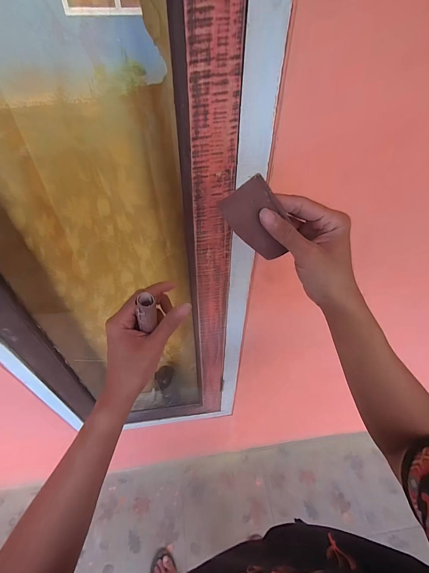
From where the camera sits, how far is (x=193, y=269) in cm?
49.0

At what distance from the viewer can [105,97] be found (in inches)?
14.48

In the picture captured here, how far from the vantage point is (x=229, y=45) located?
0.908 ft

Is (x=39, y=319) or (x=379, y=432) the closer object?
(x=379, y=432)

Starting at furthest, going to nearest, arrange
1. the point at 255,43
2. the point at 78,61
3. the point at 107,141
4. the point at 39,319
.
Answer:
1. the point at 39,319
2. the point at 107,141
3. the point at 78,61
4. the point at 255,43

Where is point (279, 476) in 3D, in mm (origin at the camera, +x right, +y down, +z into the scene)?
(312, 913, 1343)

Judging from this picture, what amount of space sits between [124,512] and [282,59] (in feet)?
5.328

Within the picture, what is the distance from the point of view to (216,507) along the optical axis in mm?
1268

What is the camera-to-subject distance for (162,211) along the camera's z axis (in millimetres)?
515

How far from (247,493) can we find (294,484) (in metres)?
0.227

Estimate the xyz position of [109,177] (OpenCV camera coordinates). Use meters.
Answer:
(-0.171, -0.178, 0.456)

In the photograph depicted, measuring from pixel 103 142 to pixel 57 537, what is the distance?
488 millimetres

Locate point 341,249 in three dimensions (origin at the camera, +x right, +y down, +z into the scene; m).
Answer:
(0.130, -0.038, 0.287)

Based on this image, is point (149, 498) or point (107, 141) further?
point (149, 498)

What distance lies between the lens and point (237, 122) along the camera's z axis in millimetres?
327

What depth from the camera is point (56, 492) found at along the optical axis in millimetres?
301

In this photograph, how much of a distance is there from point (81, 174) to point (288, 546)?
70.2 centimetres

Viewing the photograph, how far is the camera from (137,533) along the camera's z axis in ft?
3.938

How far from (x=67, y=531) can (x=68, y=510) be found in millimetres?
22

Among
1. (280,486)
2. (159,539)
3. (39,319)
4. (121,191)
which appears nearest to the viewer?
(121,191)

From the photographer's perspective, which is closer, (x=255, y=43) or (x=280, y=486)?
(x=255, y=43)

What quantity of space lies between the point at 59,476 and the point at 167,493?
1.248 m

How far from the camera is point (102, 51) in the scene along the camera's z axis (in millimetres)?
341
